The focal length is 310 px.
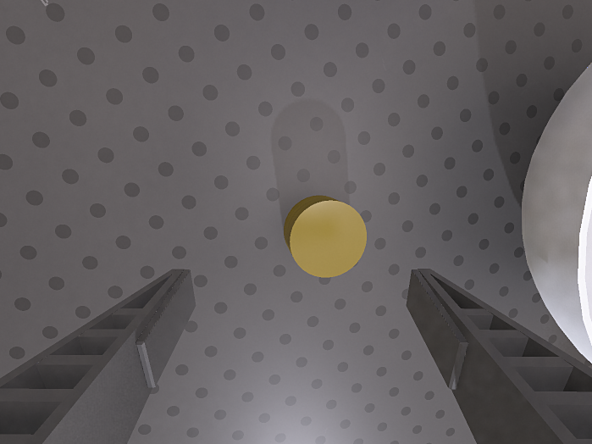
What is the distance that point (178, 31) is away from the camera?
0.435 ft

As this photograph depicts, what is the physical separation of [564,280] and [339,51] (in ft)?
0.441

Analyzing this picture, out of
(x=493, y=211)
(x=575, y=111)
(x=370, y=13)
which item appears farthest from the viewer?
(x=493, y=211)

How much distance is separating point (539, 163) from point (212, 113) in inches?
5.73

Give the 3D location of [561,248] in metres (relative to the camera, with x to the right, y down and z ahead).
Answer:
(0.100, 0.010, 0.116)

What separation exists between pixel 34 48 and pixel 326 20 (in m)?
0.123

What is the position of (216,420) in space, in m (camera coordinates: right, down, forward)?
(-0.045, 0.112, 0.173)

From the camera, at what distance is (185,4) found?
13.1 centimetres

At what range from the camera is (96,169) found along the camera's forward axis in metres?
0.137

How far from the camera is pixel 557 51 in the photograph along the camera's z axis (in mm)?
165

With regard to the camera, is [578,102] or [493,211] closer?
[578,102]

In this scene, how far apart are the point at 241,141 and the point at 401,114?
82 millimetres

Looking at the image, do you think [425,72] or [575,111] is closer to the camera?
[575,111]

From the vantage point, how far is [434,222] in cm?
17.2

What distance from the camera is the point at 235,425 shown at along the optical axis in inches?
6.92

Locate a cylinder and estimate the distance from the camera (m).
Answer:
(324, 235), 0.140 m

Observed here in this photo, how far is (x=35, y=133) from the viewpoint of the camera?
0.428 feet

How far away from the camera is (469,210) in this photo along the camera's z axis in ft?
0.573
